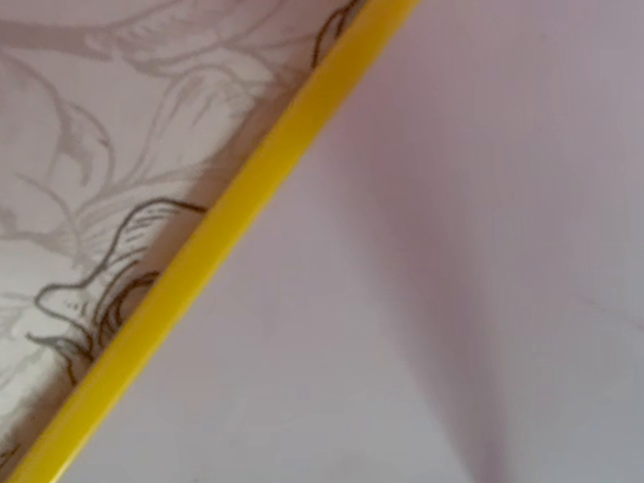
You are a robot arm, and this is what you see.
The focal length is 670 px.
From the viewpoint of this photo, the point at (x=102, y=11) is 73 millimeters away.
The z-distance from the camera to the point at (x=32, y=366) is 89 millimeters.
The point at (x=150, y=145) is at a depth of 85 millimeters.
